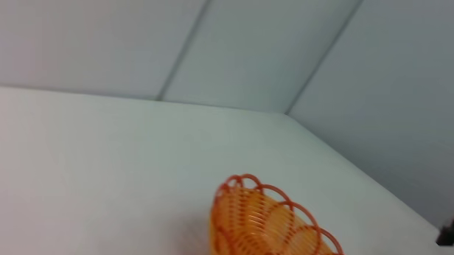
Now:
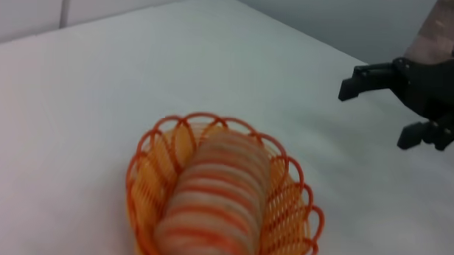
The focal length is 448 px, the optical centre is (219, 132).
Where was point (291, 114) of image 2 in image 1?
[342, 228]
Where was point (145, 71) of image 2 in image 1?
[219, 151]
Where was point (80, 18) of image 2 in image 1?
[174, 98]
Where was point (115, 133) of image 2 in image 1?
[188, 189]
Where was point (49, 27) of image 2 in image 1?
[149, 97]
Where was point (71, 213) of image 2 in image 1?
[145, 235]
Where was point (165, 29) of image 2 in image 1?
[239, 127]
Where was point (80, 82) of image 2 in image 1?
[166, 143]
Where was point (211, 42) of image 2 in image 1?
[277, 149]
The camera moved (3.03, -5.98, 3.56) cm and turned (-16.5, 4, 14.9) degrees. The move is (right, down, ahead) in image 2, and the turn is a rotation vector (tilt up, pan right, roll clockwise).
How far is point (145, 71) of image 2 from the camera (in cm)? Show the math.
In image 1: (219, 151)
Lens distortion: small
With the camera's turn undone = (219, 151) rotated by (16.5, -4, -14.9) degrees = (175, 25)
Parallax in y = 25 − 71 = -46 px
Pixels from centre = 25 − 132 = -107 px
Depth = (focal length × move down − pixels from centre × move ahead) ÷ parallax = (448 × (-5.98) − (-107) × 3.56) ÷ (-46) = (-2679.04 − (-380.92)) ÷ (-46) = -2298.12 ÷ (-46) = 50.0 cm
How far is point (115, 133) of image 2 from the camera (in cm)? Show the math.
In image 1: (188, 189)
Lens distortion: small
With the camera's turn undone = (188, 189) rotated by (16.5, -4, -14.9) degrees = (155, 71)
Parallax in y = 71 − 133 = -62 px
Pixels from centre = 71 − 132 = -61 px
Depth = (focal length × move down − pixels from centre × move ahead) ÷ parallax = (448 × (-5.98) − (-61) × 3.56) ÷ (-62) = (-2679.04 − (-217.16)) ÷ (-62) = -2461.88 ÷ (-62) = 39.7 cm
